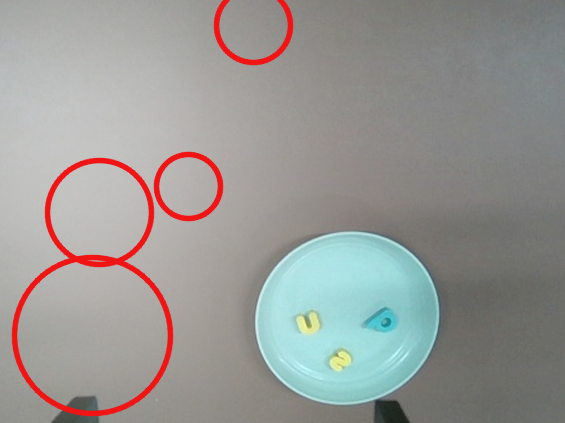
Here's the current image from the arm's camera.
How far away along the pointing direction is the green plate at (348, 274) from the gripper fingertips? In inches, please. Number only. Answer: 13.7
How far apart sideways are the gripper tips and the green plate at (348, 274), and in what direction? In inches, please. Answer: right by 3.8
